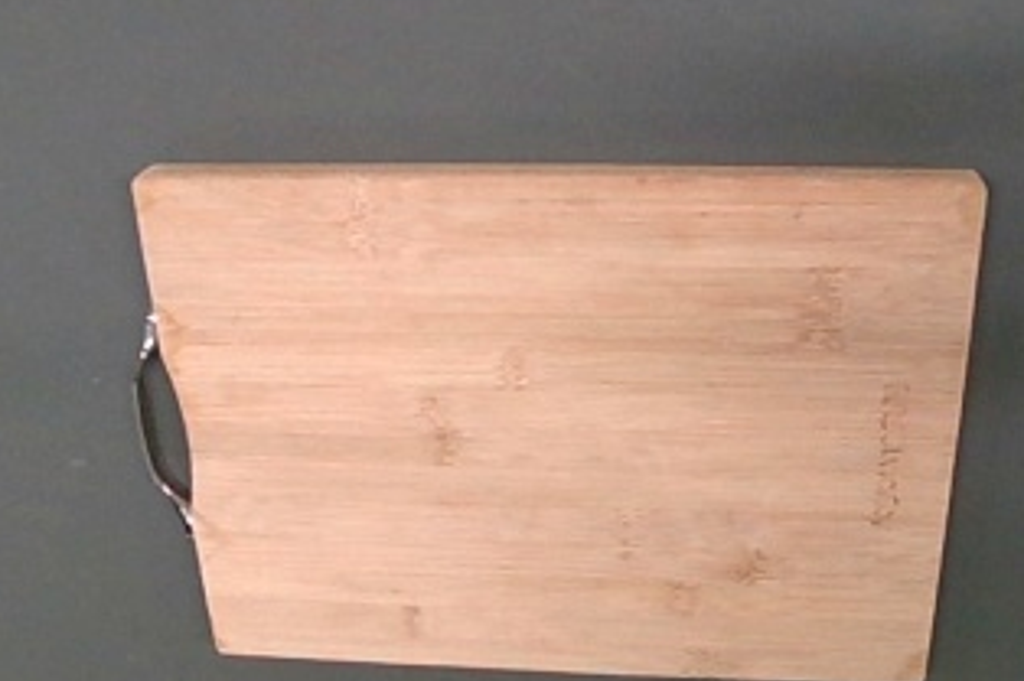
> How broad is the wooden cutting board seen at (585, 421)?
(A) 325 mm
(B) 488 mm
(A) 325 mm
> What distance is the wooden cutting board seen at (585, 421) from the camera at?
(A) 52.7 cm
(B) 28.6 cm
(A) 52.7 cm
